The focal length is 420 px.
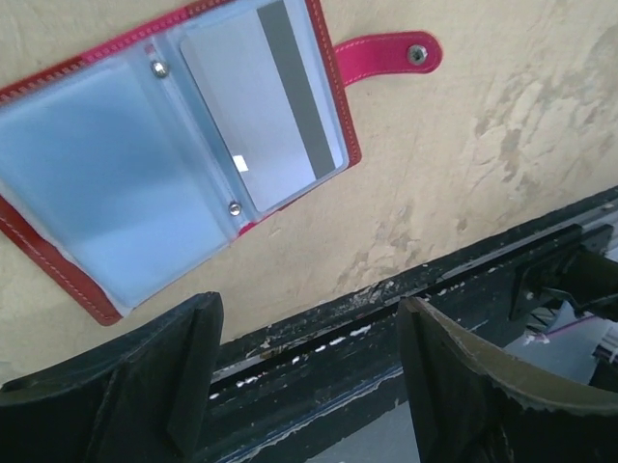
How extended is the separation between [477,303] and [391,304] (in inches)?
4.78

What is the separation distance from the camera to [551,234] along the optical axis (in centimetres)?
44.3

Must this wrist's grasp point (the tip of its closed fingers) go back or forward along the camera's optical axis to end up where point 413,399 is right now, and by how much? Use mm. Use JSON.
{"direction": "back", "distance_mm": 28}

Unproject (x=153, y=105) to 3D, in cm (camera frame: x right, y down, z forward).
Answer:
(-6.1, -4.9, 16.6)

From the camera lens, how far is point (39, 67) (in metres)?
0.149

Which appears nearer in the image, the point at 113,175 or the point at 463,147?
the point at 113,175

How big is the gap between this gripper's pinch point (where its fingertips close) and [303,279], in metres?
0.114

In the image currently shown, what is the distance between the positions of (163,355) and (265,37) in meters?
0.138

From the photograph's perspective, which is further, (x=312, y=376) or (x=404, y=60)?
(x=312, y=376)

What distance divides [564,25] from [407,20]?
0.164 meters

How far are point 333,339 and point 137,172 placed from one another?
18.5cm

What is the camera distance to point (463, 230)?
339 millimetres

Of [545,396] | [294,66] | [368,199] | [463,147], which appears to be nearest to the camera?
[545,396]

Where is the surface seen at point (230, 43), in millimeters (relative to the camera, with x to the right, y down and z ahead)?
(-32, -77, 172)

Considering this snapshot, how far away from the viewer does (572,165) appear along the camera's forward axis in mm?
401

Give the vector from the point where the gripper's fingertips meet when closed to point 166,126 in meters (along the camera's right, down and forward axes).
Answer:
(-0.058, -0.068, 0.024)

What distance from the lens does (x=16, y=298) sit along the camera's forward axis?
17.6cm

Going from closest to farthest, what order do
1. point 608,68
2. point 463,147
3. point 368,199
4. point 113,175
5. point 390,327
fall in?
point 113,175 → point 368,199 → point 463,147 → point 390,327 → point 608,68

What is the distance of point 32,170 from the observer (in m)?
0.152

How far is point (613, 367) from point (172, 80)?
0.850m

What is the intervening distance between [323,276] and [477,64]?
0.565ft

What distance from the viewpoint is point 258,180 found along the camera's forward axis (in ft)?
0.673

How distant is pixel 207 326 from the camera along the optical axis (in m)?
0.130

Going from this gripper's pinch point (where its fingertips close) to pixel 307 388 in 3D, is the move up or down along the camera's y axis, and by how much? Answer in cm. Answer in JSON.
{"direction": "down", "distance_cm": 8.9}

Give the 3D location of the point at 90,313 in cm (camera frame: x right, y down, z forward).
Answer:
(-9.8, 3.7, 19.0)

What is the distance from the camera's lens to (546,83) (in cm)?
32.0

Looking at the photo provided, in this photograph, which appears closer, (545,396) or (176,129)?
(545,396)
